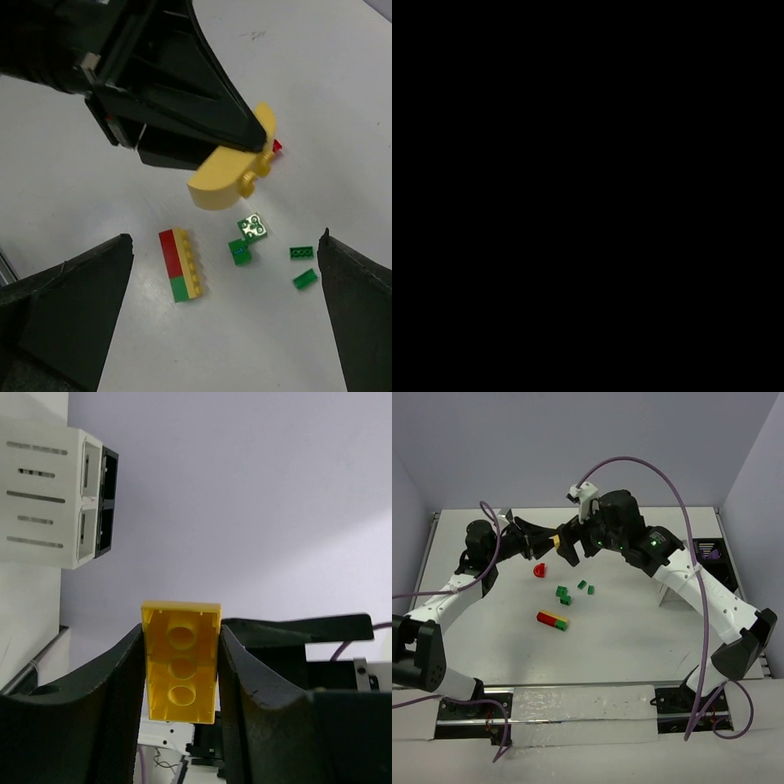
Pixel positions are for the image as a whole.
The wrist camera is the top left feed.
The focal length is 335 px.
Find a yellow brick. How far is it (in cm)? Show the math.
Location: (227, 176)
Edges: (223, 146), (257, 179)
Apparent size = √((257 - 223)² + (179 - 146)²) = 47 px
True size ≈ 2.5 cm
Distance = focal length × true size / apparent size = 335 × 2.5 / 47 = 17.8 cm
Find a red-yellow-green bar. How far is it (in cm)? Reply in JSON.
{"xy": [176, 265], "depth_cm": 44.1}
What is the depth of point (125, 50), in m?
0.166
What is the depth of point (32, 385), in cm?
7.9
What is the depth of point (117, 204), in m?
0.501
